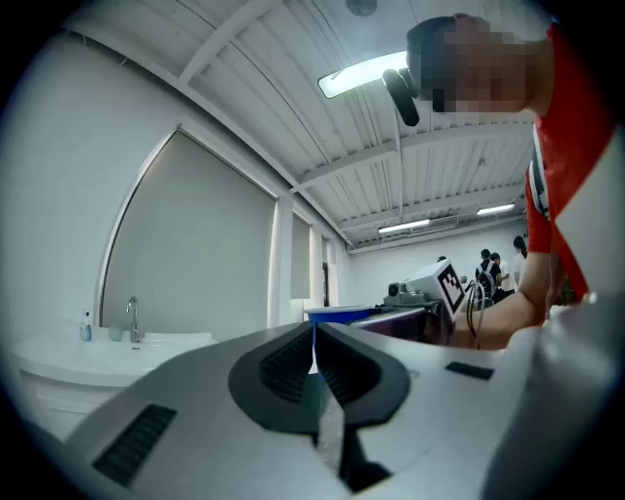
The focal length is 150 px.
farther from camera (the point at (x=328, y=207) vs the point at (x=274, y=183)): the point at (x=328, y=207)
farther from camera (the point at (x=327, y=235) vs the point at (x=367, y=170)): the point at (x=327, y=235)
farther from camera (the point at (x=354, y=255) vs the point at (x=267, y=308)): the point at (x=354, y=255)
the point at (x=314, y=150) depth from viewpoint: 1.7 meters
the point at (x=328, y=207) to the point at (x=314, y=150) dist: 1.3 meters
